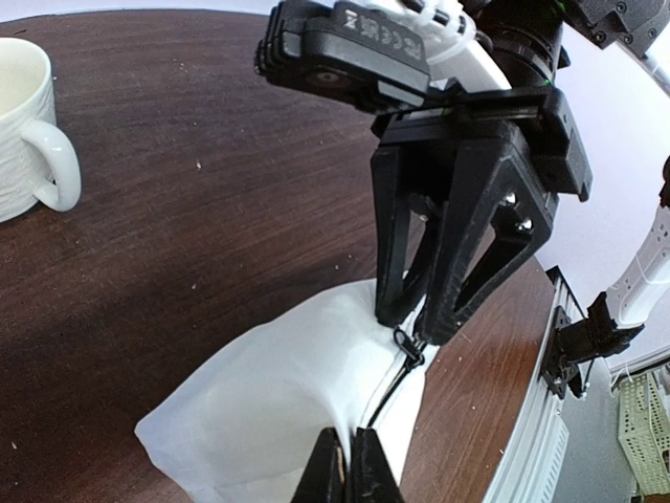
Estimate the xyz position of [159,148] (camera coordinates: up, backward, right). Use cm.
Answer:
(9.7, -26.2, -15.7)

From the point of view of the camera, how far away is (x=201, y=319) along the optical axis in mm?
223

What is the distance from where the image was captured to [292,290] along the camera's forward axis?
0.277 meters

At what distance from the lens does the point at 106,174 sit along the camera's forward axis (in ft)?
0.732

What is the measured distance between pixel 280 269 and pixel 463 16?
223 mm

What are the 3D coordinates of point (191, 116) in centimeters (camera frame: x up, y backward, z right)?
(14.0, -29.9, -14.7)

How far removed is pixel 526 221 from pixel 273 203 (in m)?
0.225

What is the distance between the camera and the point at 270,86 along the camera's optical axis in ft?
1.283

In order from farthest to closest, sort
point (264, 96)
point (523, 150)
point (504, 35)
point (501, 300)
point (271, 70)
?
point (501, 300)
point (264, 96)
point (504, 35)
point (523, 150)
point (271, 70)

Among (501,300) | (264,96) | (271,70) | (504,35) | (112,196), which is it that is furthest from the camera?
(501,300)

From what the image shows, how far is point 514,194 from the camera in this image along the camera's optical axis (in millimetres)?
124

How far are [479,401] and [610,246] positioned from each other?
0.506 m

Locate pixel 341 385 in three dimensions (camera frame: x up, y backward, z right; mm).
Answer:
(-35, -97, -1)

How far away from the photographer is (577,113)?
20.92 inches

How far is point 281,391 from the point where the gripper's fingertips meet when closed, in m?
0.026

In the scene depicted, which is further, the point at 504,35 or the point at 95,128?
the point at 95,128

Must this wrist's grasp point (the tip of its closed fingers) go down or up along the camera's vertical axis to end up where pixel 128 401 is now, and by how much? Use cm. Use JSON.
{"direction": "down", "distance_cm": 2.9}

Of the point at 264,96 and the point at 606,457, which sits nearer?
the point at 264,96

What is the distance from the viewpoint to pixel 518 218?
13.5 cm

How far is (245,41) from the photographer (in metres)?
0.413

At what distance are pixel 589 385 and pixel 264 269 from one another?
2.075 ft

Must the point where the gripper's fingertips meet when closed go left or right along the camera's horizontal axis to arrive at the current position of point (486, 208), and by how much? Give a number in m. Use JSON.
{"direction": "right", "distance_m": 0.049}

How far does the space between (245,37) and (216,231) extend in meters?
0.339

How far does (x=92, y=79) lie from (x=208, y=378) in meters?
0.315

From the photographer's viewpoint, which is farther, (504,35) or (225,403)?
(504,35)

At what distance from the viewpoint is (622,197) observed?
536 mm

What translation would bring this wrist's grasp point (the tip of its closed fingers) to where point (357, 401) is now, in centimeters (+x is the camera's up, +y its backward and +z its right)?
(1.3, -0.3, 0.3)
